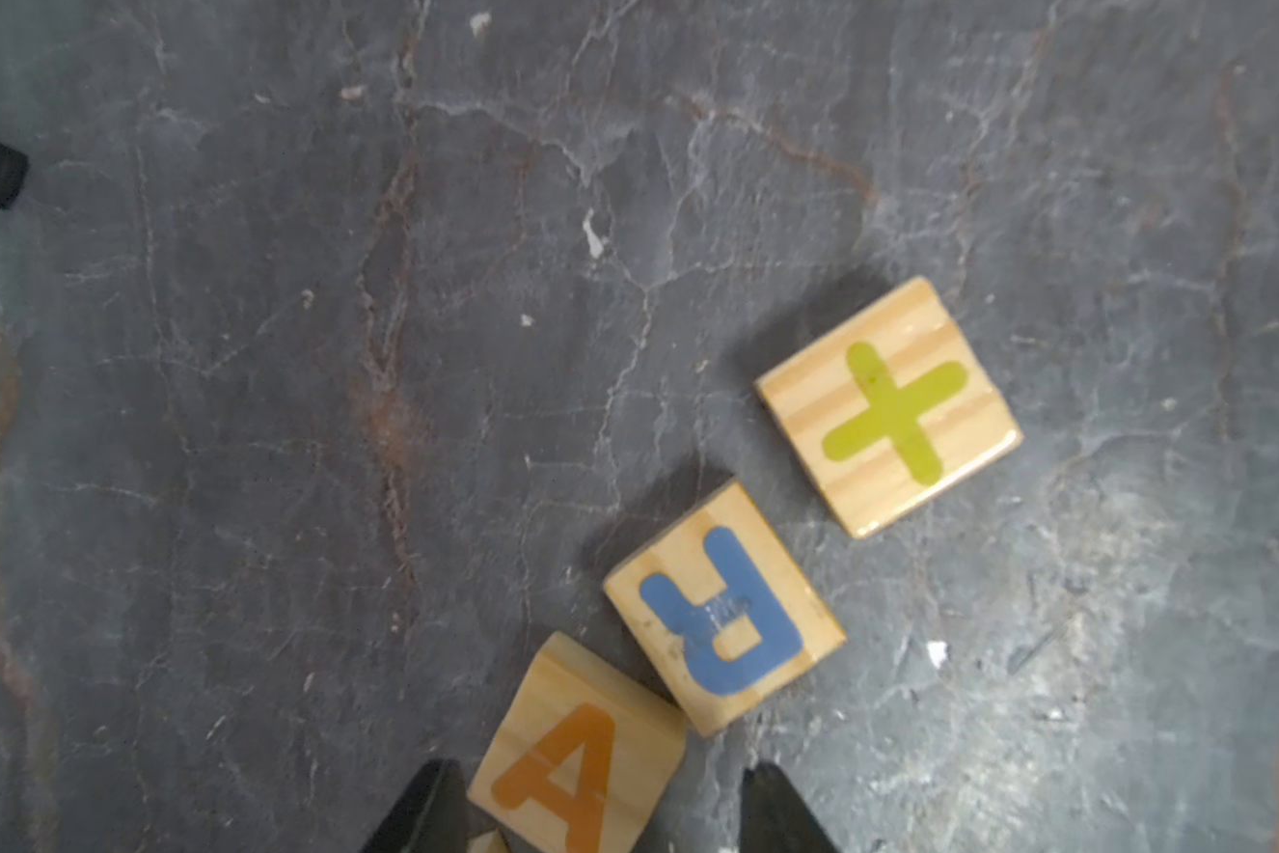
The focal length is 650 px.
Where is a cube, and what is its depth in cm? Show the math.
Position in the image: (585, 752)
Edges: (503, 720), (656, 805)
Apparent span = √((656 − 503)² + (805 − 720)²) = 175 px
True span ≈ 3.0 cm
Distance from the camera = focal length × true span ÷ apparent span = 650 × 3.0 ÷ 175 = 11.1 cm
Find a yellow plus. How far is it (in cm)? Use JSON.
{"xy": [893, 418], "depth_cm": 10.2}
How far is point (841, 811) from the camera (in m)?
0.12
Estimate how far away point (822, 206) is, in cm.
11.8
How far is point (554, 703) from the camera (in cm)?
11.4
